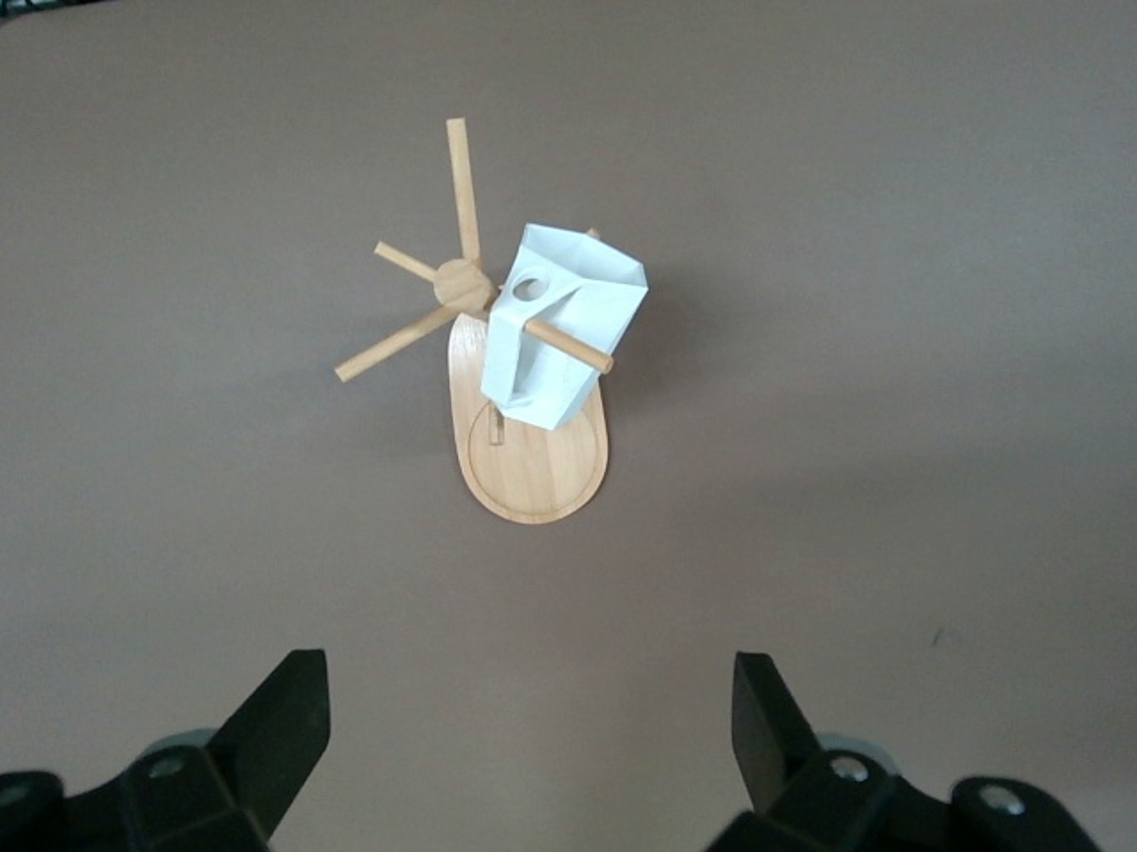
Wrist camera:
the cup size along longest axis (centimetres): 12
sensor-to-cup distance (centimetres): 38
